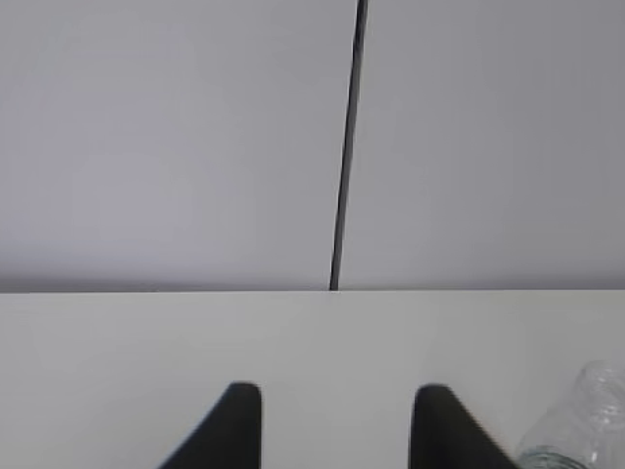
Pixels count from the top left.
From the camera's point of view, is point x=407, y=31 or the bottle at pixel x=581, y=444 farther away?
Point x=407, y=31 is the more distant one.
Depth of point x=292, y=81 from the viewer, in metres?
Around 0.525 metres.
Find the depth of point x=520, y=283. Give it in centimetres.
67.8 centimetres, roughly.
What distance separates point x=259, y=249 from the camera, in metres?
Point x=259, y=249 sits about 0.617 metres away.
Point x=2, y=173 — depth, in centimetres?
It's about 55.4 centimetres away.
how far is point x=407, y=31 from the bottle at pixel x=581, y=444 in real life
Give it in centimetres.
That's roughly 32.4 centimetres.
